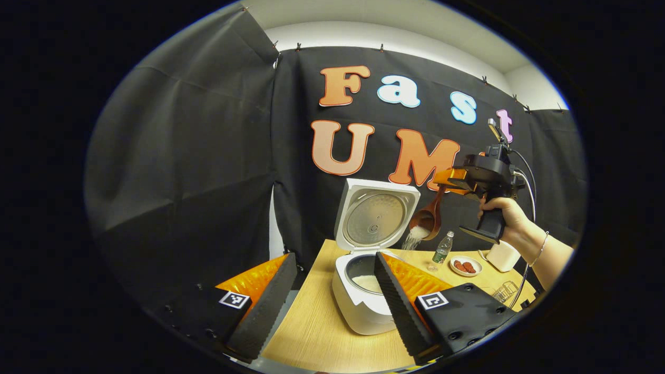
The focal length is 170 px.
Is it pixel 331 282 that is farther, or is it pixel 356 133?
pixel 356 133

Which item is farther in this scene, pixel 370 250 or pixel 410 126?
pixel 410 126

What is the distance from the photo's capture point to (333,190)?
35.08 inches

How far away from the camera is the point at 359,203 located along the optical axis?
41.9 cm

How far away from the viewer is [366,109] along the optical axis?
2.470ft

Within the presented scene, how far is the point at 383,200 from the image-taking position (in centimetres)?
43.6

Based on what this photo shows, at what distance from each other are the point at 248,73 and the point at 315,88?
15.18 inches

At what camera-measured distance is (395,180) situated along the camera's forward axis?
78.5cm

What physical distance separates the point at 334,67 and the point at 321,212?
0.968 metres

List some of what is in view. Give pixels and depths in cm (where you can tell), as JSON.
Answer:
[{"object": "white rice cooker", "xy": [355, 312], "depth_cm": 25.0}, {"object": "white toaster", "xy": [503, 255]}, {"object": "small water bottle", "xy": [441, 252]}, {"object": "wire rack", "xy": [505, 291]}, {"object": "wooden spoon", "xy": [428, 217], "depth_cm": 33.1}]

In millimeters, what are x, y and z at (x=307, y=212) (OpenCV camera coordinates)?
(-148, 174, 993)

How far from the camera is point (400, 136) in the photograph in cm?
73.5

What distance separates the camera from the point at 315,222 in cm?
98.8

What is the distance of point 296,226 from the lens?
1032 millimetres

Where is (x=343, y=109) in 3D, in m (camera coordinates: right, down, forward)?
(0.055, -0.452, 0.777)

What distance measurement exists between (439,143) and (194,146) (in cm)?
102.8

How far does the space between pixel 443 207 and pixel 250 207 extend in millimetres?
992

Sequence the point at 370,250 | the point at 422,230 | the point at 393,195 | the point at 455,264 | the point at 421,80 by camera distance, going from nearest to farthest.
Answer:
1. the point at 422,230
2. the point at 393,195
3. the point at 370,250
4. the point at 455,264
5. the point at 421,80
